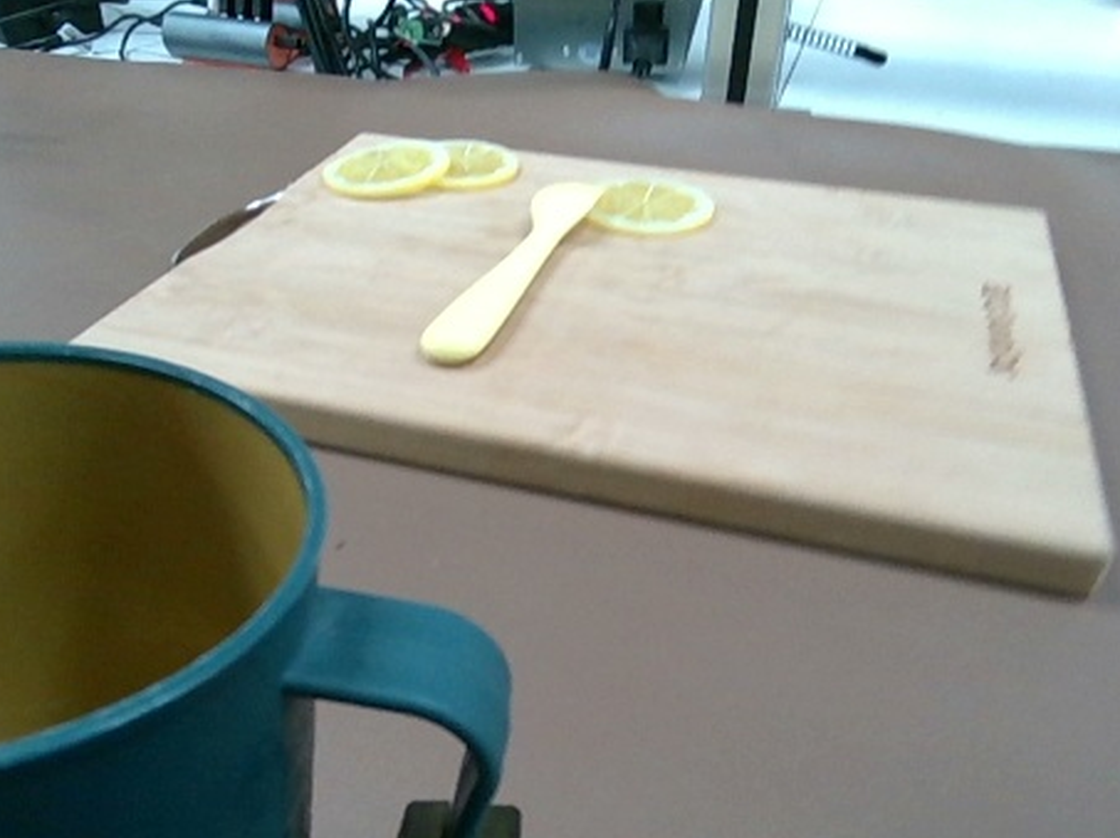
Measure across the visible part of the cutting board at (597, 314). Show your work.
Physical size ~ 32.4 cm
Endpoints: (220, 242), (1084, 409)
Size in the image = sqrt((1084 - 220)**2 + (409 - 242)**2) = 880 px
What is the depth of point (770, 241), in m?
0.391
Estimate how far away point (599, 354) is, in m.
0.321
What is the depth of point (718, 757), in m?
0.216
